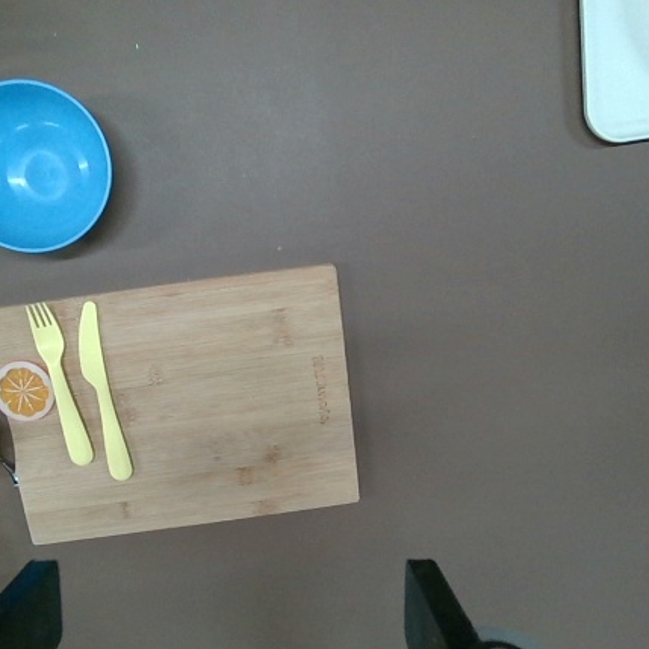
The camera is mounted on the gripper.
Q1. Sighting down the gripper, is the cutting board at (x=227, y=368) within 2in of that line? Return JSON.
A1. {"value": true}

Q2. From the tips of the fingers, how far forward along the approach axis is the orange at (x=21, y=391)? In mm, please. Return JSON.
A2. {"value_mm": 381}

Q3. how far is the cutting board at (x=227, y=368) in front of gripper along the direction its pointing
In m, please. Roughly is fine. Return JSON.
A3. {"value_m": 0.39}

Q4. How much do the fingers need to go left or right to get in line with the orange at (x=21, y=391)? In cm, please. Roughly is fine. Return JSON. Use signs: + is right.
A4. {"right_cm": -22}

